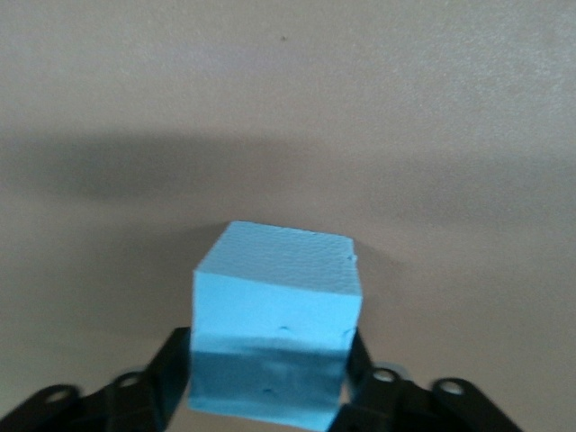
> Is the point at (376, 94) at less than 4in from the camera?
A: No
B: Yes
A: No
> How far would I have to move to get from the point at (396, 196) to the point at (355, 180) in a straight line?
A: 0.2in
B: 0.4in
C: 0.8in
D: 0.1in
C: 0.8in
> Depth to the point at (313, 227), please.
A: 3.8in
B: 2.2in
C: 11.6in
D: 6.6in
D: 6.6in
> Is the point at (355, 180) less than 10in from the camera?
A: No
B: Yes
B: Yes
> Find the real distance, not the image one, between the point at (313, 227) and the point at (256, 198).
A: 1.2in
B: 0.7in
A: 1.2in
